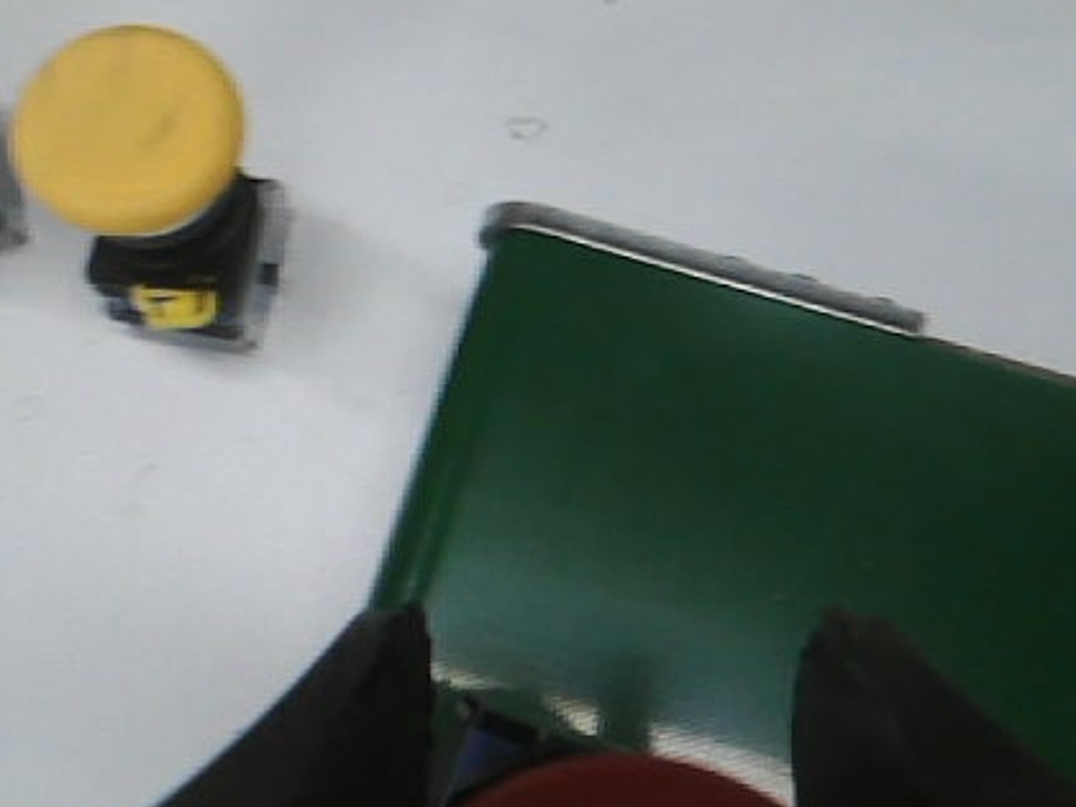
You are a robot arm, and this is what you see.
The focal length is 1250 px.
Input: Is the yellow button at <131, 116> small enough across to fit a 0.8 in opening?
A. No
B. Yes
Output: A
